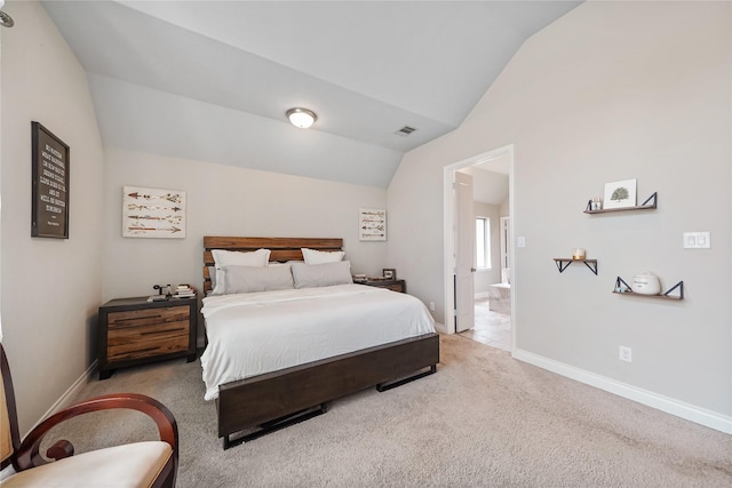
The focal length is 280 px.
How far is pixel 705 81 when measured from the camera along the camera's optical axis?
190 centimetres

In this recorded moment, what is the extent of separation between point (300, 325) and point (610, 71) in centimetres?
321

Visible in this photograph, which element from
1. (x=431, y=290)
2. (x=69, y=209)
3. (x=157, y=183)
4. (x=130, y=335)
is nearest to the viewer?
(x=69, y=209)

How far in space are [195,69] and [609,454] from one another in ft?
13.3

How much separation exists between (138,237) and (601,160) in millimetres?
4629

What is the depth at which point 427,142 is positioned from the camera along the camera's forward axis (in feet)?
13.4

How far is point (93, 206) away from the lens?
8.88 feet

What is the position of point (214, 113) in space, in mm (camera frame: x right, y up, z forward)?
(-1677, 1443, 3104)

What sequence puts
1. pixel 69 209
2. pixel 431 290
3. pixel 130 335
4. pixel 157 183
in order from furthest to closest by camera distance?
pixel 431 290, pixel 157 183, pixel 130 335, pixel 69 209

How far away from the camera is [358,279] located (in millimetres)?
4211

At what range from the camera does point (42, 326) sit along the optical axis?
1.84m

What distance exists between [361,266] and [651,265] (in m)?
3.39

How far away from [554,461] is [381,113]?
333cm

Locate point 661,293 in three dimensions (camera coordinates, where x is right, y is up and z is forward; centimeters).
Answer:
(218, -36, 206)

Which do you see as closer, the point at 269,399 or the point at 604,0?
the point at 269,399

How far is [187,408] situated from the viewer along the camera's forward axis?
2096 mm

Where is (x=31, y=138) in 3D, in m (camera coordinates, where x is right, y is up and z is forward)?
(-2.07, 0.65, 1.73)

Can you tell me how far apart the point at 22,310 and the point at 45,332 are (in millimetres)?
336

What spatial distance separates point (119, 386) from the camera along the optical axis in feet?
7.97

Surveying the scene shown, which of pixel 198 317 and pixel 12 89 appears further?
pixel 198 317

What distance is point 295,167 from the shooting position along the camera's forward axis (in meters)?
4.02

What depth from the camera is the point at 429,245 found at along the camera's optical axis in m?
4.05

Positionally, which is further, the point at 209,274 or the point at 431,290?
the point at 431,290
